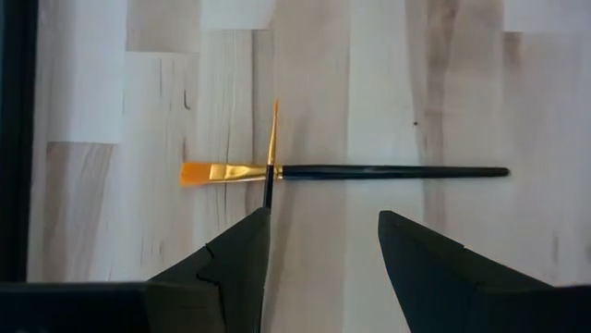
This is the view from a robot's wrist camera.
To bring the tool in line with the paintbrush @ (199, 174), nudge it left.
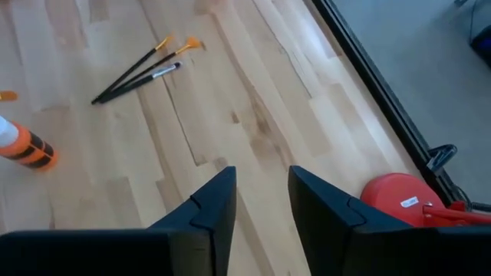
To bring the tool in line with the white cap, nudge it left.
